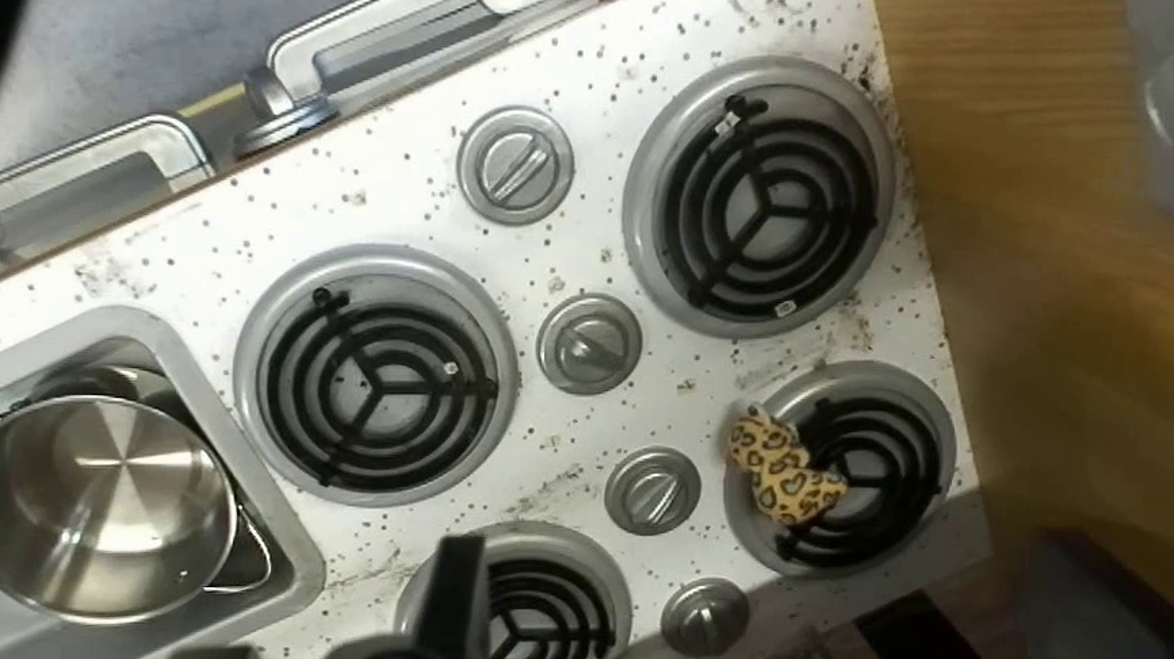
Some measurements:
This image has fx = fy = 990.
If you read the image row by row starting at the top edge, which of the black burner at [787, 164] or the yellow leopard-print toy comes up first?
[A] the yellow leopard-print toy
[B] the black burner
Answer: B
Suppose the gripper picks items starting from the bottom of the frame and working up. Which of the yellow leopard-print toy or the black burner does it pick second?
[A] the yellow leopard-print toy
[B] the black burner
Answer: B
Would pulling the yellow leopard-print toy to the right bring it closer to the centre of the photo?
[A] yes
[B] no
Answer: B
